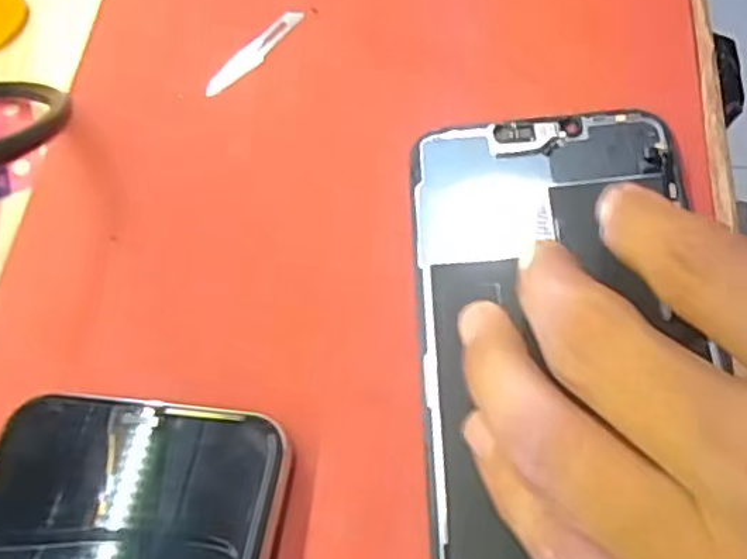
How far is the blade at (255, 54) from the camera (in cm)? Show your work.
Endpoints: (205, 94), (304, 13)
Physical span ≈ 4.0 cm
Apparent span = √((304 − 205)² + (94 − 13)²) = 128 px
Focal length ≈ 790 px
Depth = focal length × physical span ÷ apparent span = 790 × 4.0 ÷ 128 = 24.7 cm
